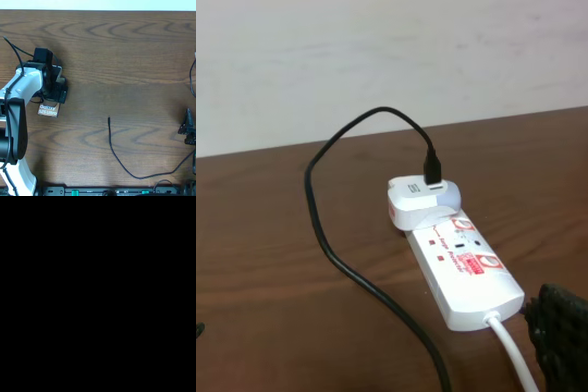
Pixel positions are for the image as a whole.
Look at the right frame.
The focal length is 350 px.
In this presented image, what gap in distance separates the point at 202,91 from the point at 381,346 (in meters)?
0.476

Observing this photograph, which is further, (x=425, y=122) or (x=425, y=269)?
(x=425, y=122)

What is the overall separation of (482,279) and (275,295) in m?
0.179

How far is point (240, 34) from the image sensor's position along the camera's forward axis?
0.496 metres

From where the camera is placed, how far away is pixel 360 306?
0.300m

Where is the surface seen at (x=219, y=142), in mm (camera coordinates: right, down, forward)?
(-293, -92, 569)

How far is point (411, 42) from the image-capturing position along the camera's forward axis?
56.7 centimetres

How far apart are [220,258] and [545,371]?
0.342 metres

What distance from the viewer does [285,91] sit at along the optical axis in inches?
21.87

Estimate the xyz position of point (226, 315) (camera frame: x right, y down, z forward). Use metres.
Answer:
(-0.144, 0.104, 0.290)

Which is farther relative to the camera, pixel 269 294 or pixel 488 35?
pixel 488 35

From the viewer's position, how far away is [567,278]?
1.083 feet

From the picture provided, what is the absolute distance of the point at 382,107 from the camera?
0.600m

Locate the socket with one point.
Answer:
[464,261]

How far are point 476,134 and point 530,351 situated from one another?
0.542m

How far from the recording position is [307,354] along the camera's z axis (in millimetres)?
260

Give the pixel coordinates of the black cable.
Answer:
[320,235]

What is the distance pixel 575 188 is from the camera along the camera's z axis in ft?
1.490

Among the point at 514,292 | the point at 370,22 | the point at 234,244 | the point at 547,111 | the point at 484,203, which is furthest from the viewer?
the point at 547,111

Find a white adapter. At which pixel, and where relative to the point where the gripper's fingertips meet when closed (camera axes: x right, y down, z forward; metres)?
(421, 201), offset (0.039, -0.029, 0.251)
